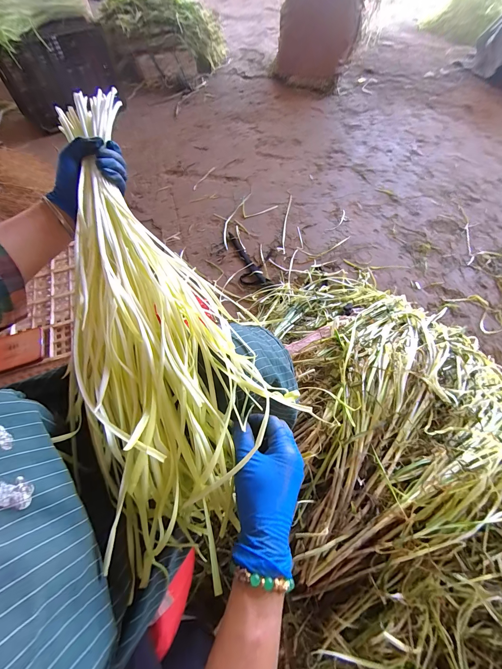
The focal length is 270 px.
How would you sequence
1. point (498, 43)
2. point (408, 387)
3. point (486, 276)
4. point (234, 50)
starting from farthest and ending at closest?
point (234, 50), point (498, 43), point (486, 276), point (408, 387)

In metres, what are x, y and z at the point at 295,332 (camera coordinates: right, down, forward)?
(0.128, -0.006, 0.780)

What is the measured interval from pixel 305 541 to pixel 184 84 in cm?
207.6

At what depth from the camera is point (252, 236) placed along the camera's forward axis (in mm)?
1036

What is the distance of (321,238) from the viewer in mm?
1041

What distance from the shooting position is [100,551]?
249 mm

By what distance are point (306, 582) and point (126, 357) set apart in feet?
1.427

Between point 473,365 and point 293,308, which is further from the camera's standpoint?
point 293,308

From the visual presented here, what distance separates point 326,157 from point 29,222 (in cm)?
133.8

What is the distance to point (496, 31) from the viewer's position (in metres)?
1.578

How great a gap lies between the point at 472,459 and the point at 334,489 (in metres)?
0.237

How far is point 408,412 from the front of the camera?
0.503m

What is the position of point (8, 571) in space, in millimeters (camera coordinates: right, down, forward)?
(-151, 147, 170)

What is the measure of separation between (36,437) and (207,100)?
189.6cm

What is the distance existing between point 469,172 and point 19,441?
1.724 meters

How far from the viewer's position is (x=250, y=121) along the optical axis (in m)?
1.436

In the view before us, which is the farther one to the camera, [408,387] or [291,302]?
[291,302]

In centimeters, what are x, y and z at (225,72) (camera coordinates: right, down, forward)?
(-16.1, -163.3, 170.3)

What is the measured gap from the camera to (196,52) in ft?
5.279

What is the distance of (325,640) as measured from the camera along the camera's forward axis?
412 millimetres

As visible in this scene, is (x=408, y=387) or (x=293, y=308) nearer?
(x=408, y=387)

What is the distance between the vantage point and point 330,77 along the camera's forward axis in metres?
1.632

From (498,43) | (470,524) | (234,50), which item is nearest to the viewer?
(470,524)
